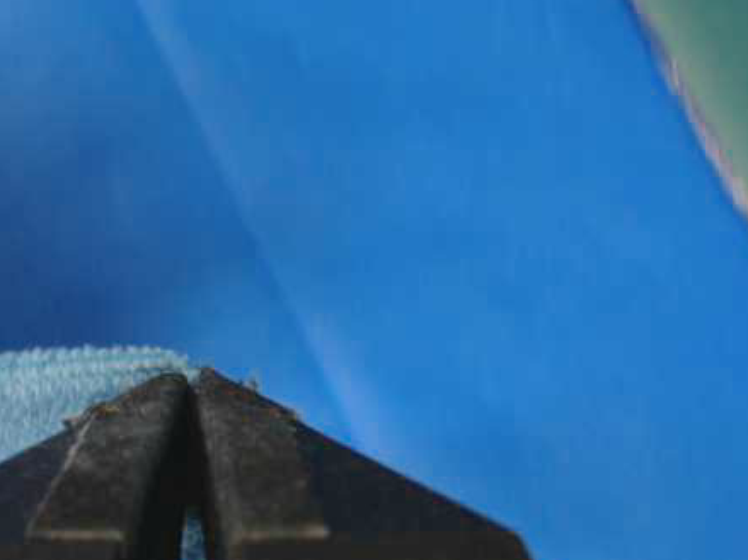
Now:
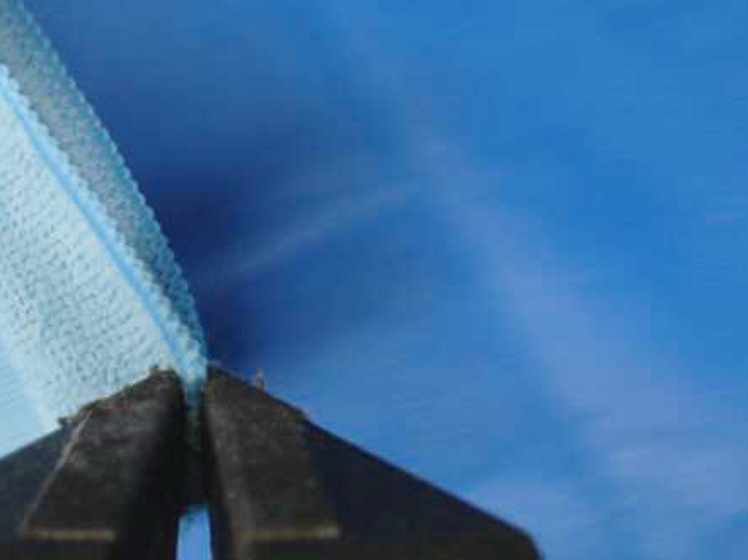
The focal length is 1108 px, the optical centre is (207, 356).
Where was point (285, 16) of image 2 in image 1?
[209, 308]
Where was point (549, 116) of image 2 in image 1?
[404, 386]
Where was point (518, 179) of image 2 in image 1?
[382, 433]
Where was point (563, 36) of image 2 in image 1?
[414, 327]
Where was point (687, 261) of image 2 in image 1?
[508, 496]
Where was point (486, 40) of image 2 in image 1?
[358, 329]
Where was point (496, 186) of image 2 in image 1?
[366, 437]
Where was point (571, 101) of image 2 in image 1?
[421, 375]
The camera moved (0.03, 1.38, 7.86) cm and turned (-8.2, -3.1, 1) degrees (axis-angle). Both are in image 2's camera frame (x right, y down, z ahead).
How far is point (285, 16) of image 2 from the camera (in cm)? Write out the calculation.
Match in image 1: (209, 308)
Lens distortion: small
With the camera's turn undone = (209, 308) rotated by (8.2, 3.1, -1) degrees = (267, 146)
Shift in y = 146 - 16 = 130 px
Pixels from centre = 146 - 356 = -210 px
Depth = (focal length * move down - pixels from centre * move ahead) / shift = (1108 * 1.38 - (-210) * 7.86) / 130 = (1529.04 - (-1650.6)) / 130 = 3179.64 / 130 = 24.5 cm
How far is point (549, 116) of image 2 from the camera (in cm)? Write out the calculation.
Match in image 1: (404, 386)
Lens distortion: small
With the camera's turn undone = (404, 386) rotated by (8.2, 3.1, -1) degrees = (467, 222)
Shift in y = 222 - 116 = 106 px
Pixels from centre = 222 - 356 = -134 px
Depth = (focal length * move down - pixels from centre * move ahead) / shift = (1108 * 1.38 - (-134) * 7.86) / 106 = (1529.04 - (-1053.24)) / 106 = 2582.28 / 106 = 24.4 cm
